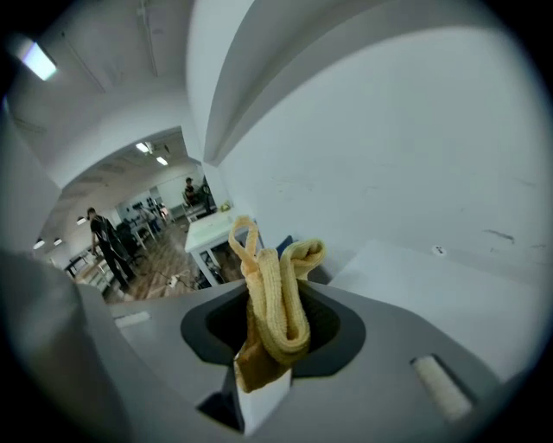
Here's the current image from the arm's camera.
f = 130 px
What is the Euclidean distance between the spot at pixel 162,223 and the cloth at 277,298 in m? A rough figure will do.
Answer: 6.74 m.
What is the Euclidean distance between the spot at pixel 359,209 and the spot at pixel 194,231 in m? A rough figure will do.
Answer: 1.32 m.
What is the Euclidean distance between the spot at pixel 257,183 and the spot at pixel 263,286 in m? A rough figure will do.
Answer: 0.76 m.
